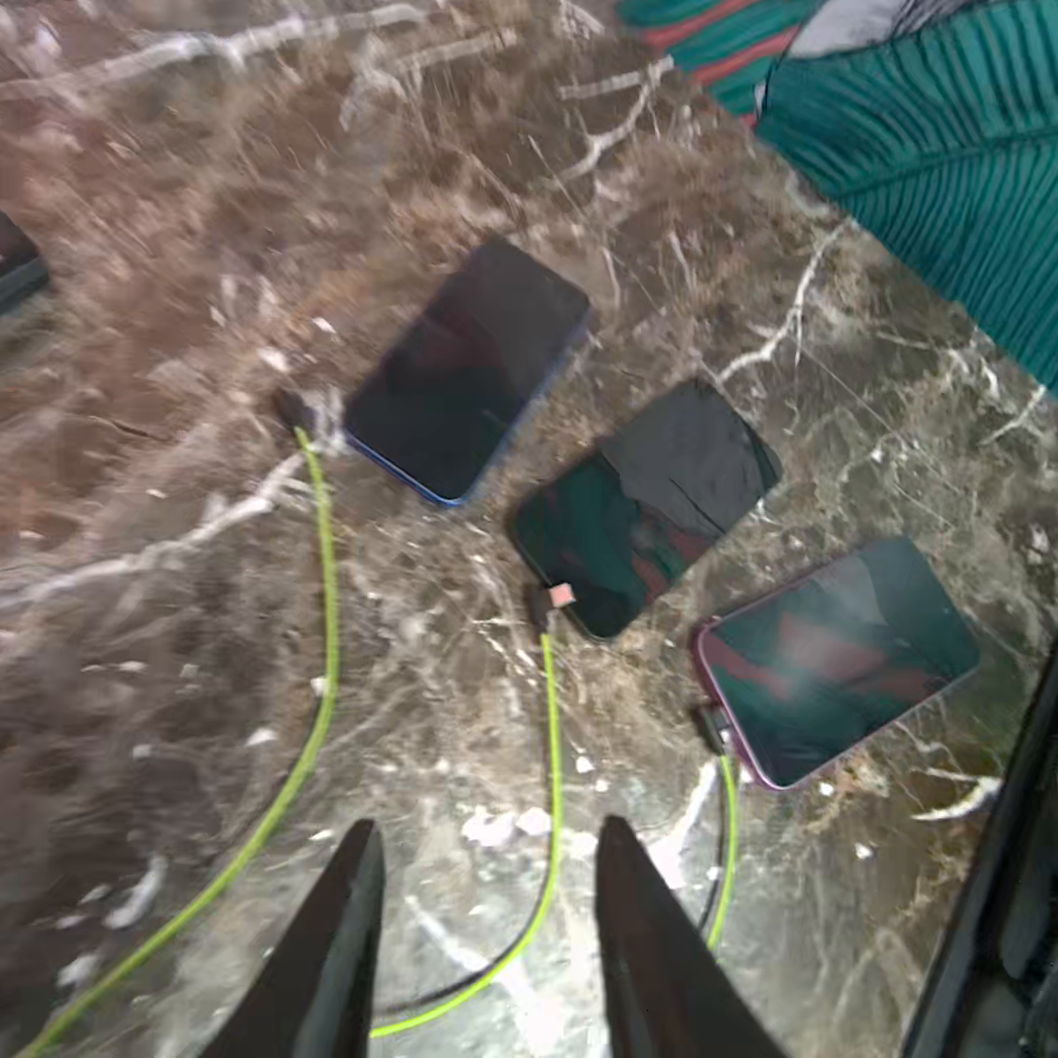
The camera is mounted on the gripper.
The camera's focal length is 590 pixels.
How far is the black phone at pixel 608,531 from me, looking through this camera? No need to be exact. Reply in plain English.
About 279 millimetres from the camera.
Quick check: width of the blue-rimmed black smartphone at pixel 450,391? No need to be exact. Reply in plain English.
About 69 millimetres, judging by the image.
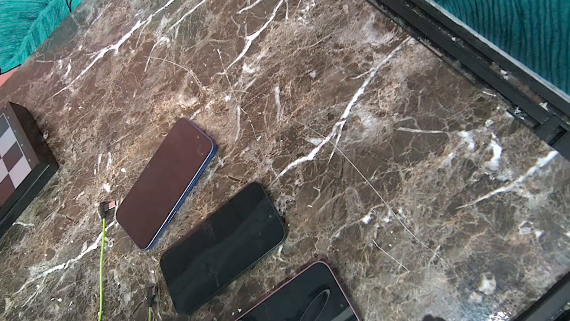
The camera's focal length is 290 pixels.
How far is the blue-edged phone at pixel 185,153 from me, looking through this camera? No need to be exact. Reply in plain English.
About 353 millimetres from the camera.
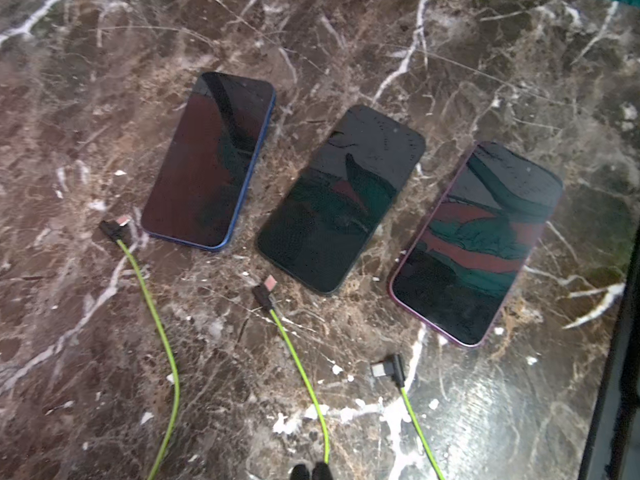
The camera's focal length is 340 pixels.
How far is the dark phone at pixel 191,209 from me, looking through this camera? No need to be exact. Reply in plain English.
About 261 millimetres from the camera.
